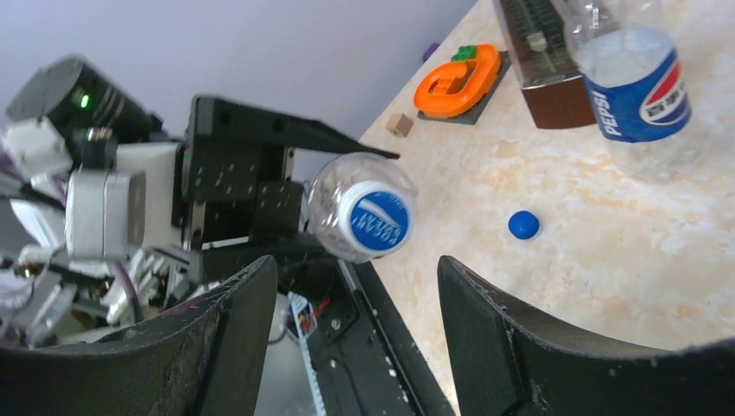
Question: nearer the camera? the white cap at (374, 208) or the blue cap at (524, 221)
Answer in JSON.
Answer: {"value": "white cap"}

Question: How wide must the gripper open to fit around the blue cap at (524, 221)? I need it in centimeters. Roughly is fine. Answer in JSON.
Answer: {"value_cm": 3}

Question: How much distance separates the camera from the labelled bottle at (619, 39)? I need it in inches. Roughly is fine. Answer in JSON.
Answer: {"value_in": 9}

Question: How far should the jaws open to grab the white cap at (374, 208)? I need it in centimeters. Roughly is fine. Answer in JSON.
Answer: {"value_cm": 3}

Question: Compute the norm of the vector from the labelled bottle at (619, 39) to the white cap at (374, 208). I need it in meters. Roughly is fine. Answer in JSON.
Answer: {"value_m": 0.20}

